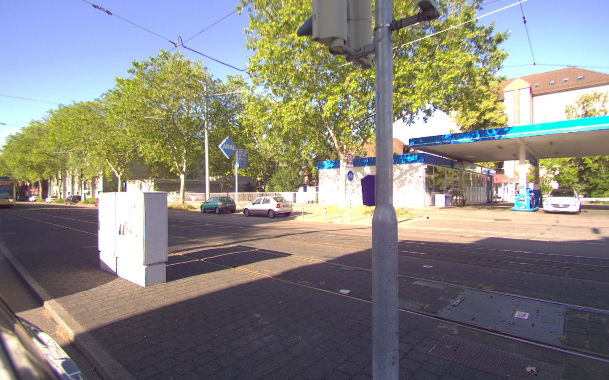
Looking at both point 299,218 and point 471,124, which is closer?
point 299,218

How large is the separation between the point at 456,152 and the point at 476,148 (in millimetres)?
1973

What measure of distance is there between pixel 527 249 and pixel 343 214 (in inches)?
534

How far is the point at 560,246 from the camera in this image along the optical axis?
8.22 m

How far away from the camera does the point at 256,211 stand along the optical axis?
73.3 ft

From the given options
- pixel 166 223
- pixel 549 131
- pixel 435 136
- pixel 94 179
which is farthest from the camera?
pixel 94 179

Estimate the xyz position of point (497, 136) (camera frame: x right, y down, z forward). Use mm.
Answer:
(12218, -3169, 19579)

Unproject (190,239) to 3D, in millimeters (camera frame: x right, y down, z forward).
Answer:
(-3360, 1522, 9703)

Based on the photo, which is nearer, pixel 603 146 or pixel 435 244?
pixel 435 244

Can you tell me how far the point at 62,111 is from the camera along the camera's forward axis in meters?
52.2

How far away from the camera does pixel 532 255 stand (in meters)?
6.74

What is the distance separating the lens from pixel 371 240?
923 cm

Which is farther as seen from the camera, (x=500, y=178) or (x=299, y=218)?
(x=500, y=178)

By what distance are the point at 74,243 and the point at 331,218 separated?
1355cm

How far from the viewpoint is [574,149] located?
24.8 m

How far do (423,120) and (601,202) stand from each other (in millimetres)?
31795

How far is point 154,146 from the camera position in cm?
3395

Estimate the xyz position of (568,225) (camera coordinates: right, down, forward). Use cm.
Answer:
(1150, 152, 1356)

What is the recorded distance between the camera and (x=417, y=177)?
23.0 m

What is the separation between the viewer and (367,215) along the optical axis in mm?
19627

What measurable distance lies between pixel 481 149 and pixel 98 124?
41499 mm

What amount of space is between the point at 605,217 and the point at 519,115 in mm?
39823

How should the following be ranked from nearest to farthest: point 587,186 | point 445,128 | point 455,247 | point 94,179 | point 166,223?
point 166,223 < point 455,247 < point 587,186 < point 94,179 < point 445,128
